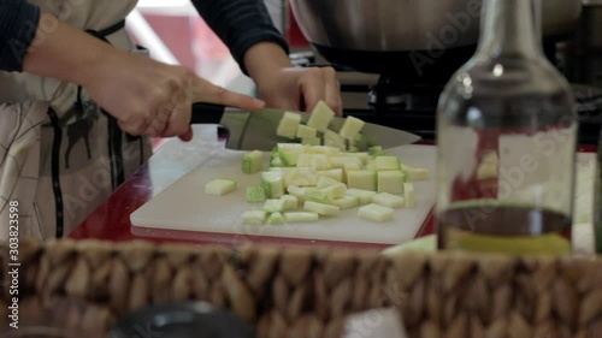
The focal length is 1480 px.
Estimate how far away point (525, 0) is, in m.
1.020
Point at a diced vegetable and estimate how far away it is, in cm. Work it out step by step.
Location: (376, 213)
Edges: (358, 211), (393, 214)
Size in the image = √((393 - 358)² + (214 - 211)²) = 35 px
True size ≈ 3.2 cm
Depth = focal length × true size / size in the image = 1480 × 3.2 / 35 = 135.3 cm
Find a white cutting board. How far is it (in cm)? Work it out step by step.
Location: (231, 207)
Edges: (137, 209), (431, 207)
Size in the image = √((431 - 137)² + (209 - 207)²) = 294 px
True size ≈ 27.6 cm
Depth = focal length × true size / size in the image = 1480 × 27.6 / 294 = 138.9 cm
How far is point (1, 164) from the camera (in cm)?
150.3
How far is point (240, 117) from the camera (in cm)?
154.9
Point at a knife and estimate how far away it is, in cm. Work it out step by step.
Location: (267, 126)
Edges: (190, 122), (419, 138)
Size in the image = √((419 - 190)² + (138 - 122)²) = 230 px
True size ≈ 24.2 cm
Depth = focal length × true size / size in the image = 1480 × 24.2 / 230 = 155.7 cm
